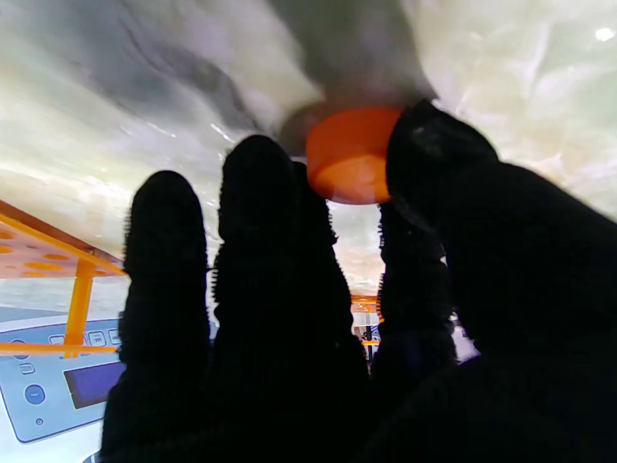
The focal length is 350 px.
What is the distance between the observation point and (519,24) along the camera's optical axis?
6.4 centimetres

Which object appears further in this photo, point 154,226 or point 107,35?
point 154,226

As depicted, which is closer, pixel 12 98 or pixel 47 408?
pixel 12 98

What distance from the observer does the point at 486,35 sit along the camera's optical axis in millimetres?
66

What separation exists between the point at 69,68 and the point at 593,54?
0.109 meters

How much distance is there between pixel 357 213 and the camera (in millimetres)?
157

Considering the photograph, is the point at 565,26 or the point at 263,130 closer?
the point at 565,26

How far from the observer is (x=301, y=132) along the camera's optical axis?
102mm

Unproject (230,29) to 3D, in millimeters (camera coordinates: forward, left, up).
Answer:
(65, 14, 37)

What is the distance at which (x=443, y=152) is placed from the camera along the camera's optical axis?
2.98 inches

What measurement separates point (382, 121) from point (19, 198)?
0.134 meters

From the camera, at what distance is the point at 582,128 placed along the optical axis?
96mm

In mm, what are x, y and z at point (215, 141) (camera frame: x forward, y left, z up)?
(99, 26, 25)

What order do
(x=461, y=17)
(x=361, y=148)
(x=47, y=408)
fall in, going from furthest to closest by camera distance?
1. (x=47, y=408)
2. (x=361, y=148)
3. (x=461, y=17)

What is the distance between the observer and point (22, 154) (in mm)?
104

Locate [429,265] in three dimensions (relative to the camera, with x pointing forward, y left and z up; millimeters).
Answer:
(116, -41, -11)

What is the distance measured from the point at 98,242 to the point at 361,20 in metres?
0.178

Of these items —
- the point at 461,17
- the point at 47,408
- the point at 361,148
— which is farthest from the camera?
the point at 47,408

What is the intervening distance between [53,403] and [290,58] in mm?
682

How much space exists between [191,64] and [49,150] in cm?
5.9

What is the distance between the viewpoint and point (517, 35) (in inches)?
2.62

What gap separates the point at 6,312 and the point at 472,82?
67.4 cm

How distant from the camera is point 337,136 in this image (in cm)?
9.5
